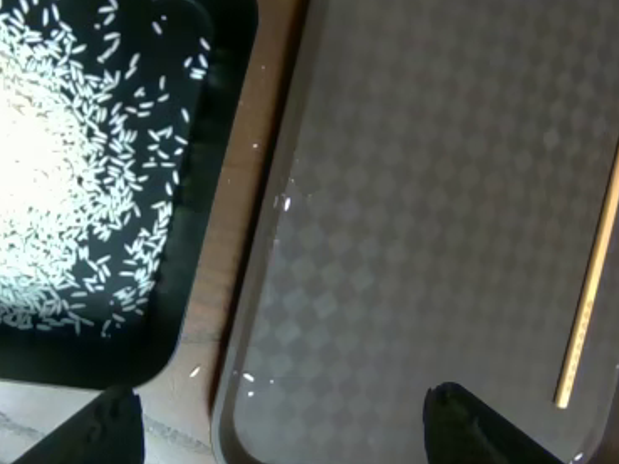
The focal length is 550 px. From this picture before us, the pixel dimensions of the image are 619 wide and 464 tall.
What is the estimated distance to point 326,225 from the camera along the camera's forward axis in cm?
29.0

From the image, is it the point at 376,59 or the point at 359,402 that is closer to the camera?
the point at 376,59

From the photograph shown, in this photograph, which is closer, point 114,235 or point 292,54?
point 114,235

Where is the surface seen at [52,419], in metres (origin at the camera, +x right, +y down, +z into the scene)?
(-0.122, 0.089, 0.252)

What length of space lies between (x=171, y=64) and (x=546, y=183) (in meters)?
0.235

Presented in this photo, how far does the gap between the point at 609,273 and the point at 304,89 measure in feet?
0.810

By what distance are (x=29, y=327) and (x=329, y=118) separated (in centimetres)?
17.6

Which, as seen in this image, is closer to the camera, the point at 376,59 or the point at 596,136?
the point at 376,59

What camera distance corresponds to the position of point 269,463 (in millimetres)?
296

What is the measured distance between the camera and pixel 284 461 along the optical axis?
0.300 metres

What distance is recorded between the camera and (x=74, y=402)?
0.255 m

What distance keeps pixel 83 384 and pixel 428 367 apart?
197mm

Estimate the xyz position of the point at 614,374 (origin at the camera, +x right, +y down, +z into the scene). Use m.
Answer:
(0.210, 0.098, 0.388)

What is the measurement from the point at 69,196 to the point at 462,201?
0.213 m

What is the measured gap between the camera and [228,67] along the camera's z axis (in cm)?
24.8

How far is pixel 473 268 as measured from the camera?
13.03 inches

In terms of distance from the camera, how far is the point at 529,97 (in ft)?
1.081

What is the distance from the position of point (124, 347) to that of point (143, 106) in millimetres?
114

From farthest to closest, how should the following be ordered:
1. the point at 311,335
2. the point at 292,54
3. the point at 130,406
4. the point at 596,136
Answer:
the point at 596,136 → the point at 311,335 → the point at 292,54 → the point at 130,406

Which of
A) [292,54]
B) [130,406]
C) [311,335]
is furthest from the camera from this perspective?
[311,335]

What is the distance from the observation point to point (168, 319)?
0.813 ft

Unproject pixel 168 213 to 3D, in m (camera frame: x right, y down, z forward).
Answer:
(-0.068, -0.009, 0.258)

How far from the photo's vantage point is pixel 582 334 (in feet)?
1.218
